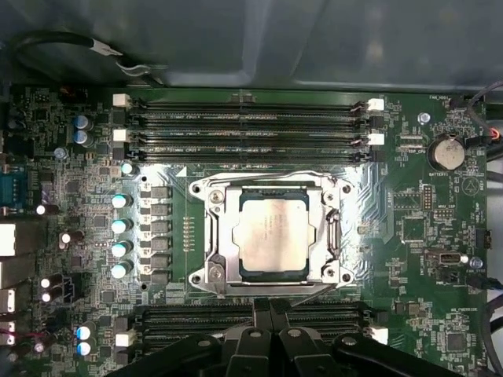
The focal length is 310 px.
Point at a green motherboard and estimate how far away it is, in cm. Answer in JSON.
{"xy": [413, 233], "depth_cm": 20.1}
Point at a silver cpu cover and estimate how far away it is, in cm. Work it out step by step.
Pixel: (273, 224)
Endpoints: (204, 232), (339, 232)
Apparent span = 339 - 204 = 135 px
Actual span ≈ 8.3 cm
Depth = focal length * actual span / apparent span = 310 * 8.3 / 135 = 19.1 cm
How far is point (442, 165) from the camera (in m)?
0.196
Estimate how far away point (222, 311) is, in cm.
19.1
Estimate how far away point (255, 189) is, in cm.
19.0
